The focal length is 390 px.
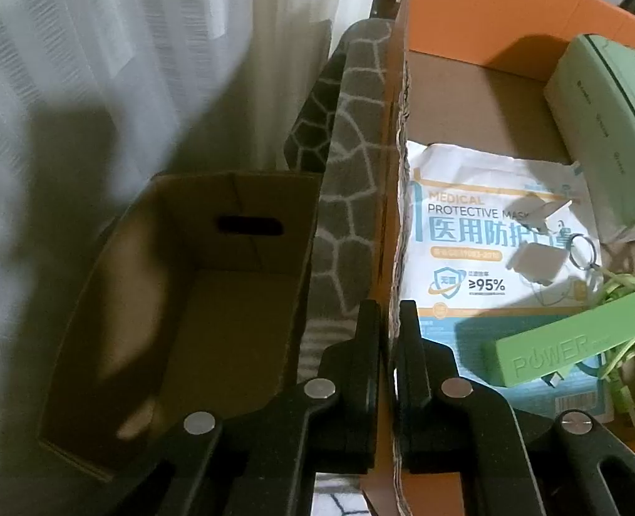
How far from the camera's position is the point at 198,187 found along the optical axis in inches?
15.46

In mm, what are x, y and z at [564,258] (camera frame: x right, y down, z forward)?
(146, 3, 197)

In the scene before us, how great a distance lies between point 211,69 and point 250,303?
0.916ft

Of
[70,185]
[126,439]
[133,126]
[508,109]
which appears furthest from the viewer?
[126,439]

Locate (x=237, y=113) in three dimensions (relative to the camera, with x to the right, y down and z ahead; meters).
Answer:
(-0.084, -0.142, 0.364)

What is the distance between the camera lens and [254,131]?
405 millimetres

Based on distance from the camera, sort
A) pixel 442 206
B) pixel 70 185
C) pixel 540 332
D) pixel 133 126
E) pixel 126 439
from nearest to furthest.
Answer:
pixel 540 332 < pixel 442 206 < pixel 70 185 < pixel 133 126 < pixel 126 439

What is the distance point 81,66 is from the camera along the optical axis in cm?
20.5

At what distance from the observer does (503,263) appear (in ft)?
0.639

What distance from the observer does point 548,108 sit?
0.240 metres

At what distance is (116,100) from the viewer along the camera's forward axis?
0.264 m

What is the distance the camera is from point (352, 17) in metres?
0.308

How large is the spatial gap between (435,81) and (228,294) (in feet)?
1.153

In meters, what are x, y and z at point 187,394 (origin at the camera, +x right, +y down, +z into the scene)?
(-0.155, 0.159, 0.414)

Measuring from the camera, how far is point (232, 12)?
9.75 inches

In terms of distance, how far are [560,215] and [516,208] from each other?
1.28 inches

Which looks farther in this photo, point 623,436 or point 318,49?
point 318,49

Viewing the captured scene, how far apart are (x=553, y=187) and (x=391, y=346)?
0.602 feet

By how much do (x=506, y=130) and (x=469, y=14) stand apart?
0.284ft

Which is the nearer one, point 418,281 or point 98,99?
point 418,281

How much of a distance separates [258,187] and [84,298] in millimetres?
204

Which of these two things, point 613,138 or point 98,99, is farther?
point 98,99

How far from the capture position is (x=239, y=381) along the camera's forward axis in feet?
1.405
